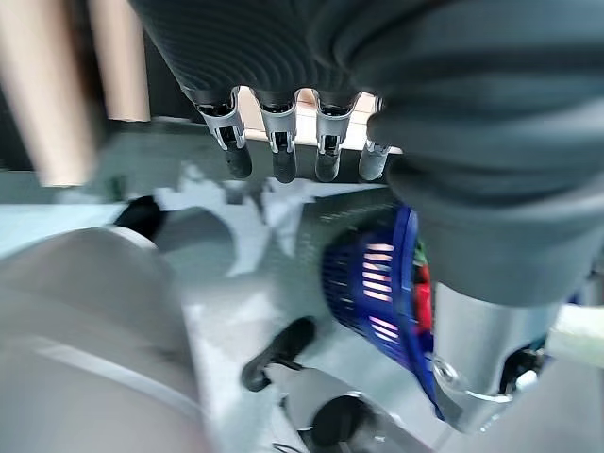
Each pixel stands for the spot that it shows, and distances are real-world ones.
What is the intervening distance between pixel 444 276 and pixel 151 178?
0.623 meters

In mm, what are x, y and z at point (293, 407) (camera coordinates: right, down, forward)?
(-21, 225, 411)

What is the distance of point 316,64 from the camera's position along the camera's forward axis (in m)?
0.078

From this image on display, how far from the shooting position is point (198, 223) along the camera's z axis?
0.626 metres

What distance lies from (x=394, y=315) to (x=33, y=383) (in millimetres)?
410

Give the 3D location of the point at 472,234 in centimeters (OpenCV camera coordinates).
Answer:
(3.8, -0.2, 6.9)

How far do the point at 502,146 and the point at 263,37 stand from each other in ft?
0.182

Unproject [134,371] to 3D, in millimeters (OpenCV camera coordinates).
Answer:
(-86, 63, 147)

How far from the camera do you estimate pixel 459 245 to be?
0.240 feet

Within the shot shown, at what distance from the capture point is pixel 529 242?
2.57 inches

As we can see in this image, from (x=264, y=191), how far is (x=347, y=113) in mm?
552

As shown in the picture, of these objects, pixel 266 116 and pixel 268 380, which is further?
pixel 268 380

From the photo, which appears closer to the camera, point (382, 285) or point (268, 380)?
point (382, 285)

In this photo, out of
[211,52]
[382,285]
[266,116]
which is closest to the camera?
[211,52]

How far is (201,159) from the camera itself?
24.33 inches

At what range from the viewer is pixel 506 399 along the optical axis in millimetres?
107

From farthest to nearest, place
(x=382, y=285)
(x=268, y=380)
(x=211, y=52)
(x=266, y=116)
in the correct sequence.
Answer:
(x=268, y=380)
(x=382, y=285)
(x=266, y=116)
(x=211, y=52)

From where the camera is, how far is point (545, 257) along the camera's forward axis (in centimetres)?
6.6

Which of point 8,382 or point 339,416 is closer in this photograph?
point 8,382

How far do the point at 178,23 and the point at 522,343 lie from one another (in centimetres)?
11.7

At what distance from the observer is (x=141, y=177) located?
575 mm

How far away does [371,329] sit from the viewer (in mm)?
533

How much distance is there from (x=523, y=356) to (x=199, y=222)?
618 mm
